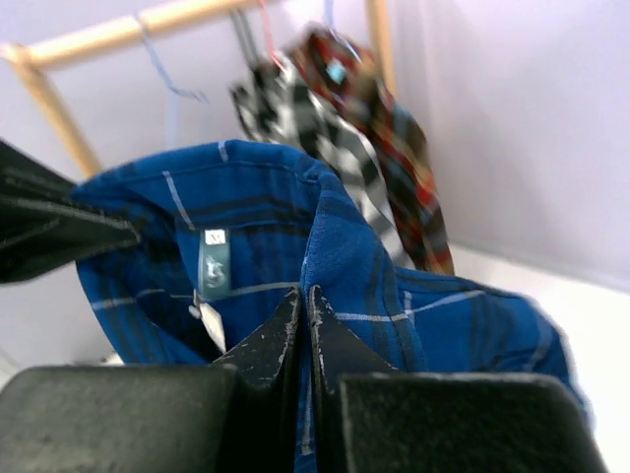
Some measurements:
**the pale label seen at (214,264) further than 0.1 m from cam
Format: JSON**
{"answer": true}

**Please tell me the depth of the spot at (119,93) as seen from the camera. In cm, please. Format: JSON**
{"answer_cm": 78.2}

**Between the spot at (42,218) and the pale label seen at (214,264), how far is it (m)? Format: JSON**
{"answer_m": 0.086}

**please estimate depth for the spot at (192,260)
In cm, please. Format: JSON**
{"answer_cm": 19.6}

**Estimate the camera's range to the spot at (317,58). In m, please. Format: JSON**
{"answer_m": 0.674}

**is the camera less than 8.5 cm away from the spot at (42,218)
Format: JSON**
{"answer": false}

